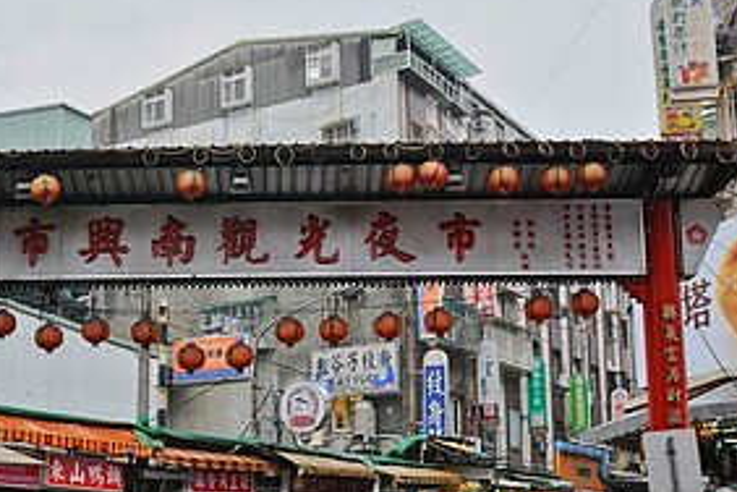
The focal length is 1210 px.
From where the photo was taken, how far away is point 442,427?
39042 millimetres

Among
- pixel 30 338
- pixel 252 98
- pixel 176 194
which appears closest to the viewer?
pixel 176 194

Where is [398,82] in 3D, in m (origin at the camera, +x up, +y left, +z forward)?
(5.48, -0.96, 41.63)

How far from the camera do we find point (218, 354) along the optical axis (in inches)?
1310

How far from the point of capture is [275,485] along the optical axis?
101 ft

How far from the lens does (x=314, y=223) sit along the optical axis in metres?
16.6

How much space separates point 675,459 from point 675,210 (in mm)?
3624

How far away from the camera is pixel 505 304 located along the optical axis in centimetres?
4713

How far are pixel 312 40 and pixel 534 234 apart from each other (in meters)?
28.2

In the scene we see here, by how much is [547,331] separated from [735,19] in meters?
25.5

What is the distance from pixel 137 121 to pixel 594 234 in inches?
1269

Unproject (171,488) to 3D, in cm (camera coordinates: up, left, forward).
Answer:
(-566, 460, 2769)

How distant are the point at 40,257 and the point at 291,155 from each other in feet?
12.6

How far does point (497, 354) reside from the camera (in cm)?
4587

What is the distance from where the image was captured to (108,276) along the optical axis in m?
16.2

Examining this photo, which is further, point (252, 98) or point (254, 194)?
point (252, 98)

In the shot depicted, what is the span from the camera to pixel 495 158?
1568 cm

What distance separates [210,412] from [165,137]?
1087 cm

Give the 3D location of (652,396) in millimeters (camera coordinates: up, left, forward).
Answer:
(-1943, -3612, 15916)

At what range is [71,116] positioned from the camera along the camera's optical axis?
134ft

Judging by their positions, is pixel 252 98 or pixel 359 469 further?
pixel 252 98

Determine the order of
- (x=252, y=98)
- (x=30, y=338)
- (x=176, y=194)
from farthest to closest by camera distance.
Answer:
(x=252, y=98)
(x=30, y=338)
(x=176, y=194)
